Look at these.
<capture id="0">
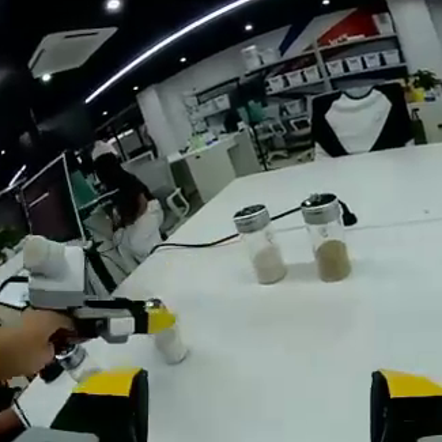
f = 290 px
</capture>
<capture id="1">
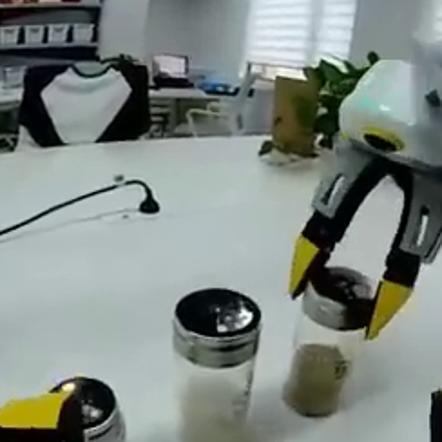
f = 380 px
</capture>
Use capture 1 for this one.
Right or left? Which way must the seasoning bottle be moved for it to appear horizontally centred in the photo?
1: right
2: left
2

